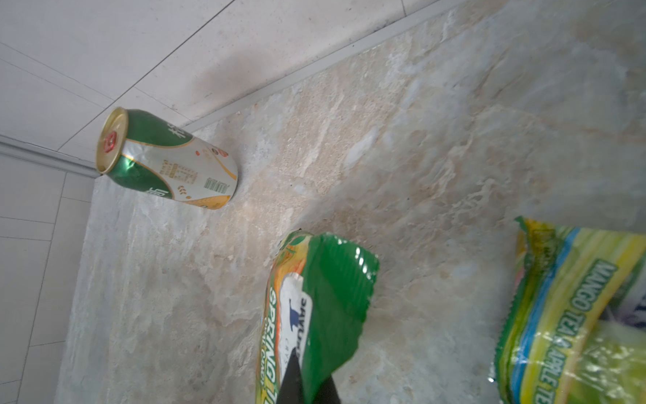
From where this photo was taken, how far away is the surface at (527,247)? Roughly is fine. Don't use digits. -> One hundred twenty-five millimetres.
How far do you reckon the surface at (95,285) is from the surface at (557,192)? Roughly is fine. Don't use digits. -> Six hundred fifty-eight millimetres.
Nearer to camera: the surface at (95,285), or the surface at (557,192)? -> The surface at (557,192).
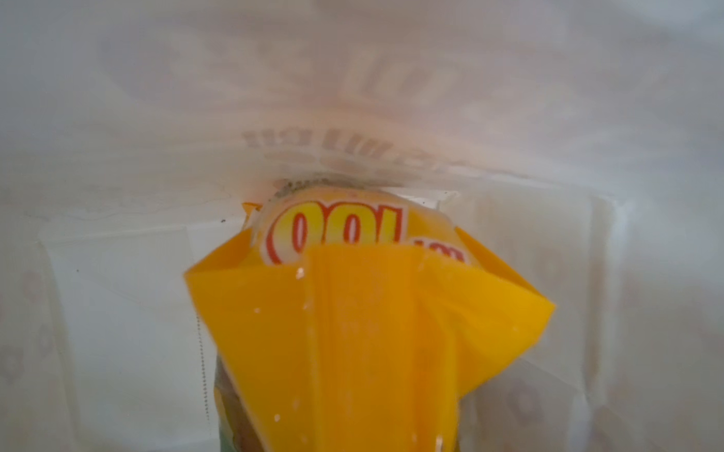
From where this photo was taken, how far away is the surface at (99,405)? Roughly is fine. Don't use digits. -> One hundred ninety millimetres.
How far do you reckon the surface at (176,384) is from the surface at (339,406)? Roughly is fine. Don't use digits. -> One hundred eighty-three millimetres.
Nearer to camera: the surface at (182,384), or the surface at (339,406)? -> The surface at (339,406).
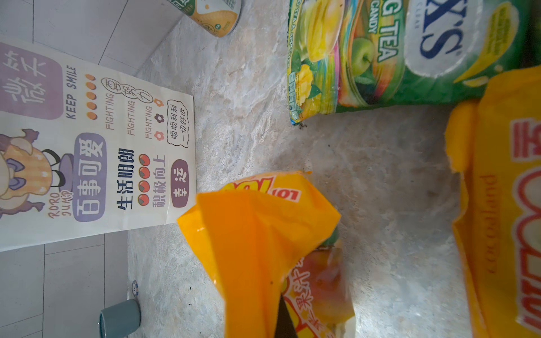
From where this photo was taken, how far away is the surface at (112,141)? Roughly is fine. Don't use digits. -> Two hundred forty-five millimetres.
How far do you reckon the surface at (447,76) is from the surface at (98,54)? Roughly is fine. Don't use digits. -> Seven hundred twenty-nine millimetres.
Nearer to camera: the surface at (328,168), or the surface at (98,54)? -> The surface at (328,168).
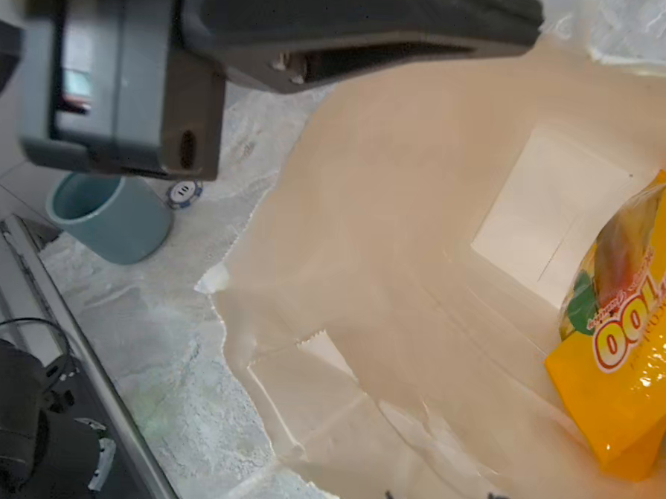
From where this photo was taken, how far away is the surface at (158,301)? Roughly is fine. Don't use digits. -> Five hundred eighteen millimetres.
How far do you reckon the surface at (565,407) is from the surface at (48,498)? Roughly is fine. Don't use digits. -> Three hundred fifty-five millimetres.
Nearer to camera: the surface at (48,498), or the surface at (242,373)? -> The surface at (242,373).
